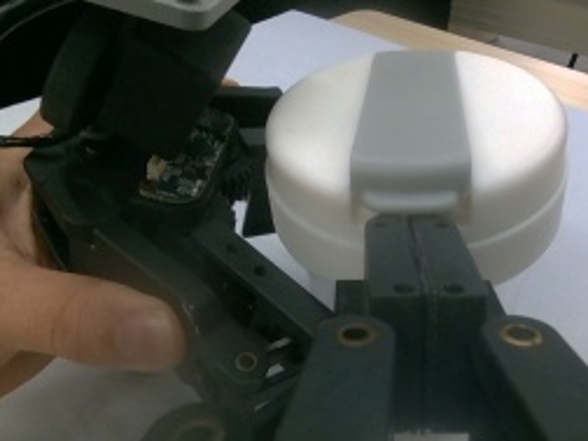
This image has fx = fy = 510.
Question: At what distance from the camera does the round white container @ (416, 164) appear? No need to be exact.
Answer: 4 in.

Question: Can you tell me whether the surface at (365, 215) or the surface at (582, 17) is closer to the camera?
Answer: The surface at (365, 215).

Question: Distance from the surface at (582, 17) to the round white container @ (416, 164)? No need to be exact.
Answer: 58 in.

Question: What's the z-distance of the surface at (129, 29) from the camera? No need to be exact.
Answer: 4 in.

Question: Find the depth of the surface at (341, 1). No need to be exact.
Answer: 40 in.

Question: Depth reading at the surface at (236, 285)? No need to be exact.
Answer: 5 in.

